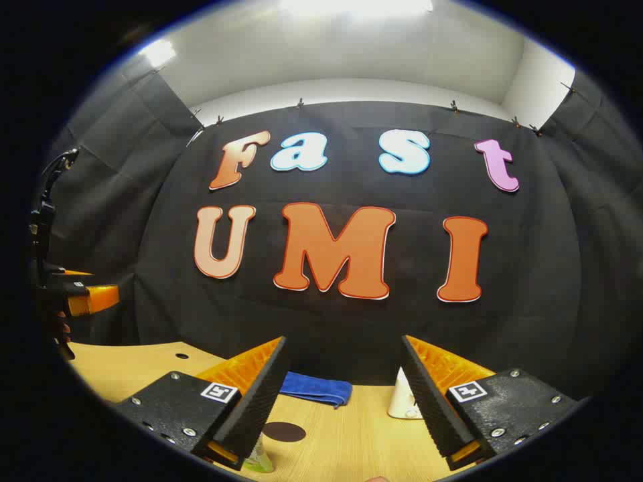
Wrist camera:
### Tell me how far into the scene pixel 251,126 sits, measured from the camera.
89.2 cm or so.

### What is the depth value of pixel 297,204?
Estimated at 67.9 cm.

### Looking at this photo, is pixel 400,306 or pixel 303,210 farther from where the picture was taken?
It's pixel 303,210.

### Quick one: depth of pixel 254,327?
The camera is 61.6 cm from pixel 254,327.

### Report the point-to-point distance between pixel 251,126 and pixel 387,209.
Around 82.9 cm.

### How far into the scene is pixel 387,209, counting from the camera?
Roughly 61.8 cm from the viewpoint.

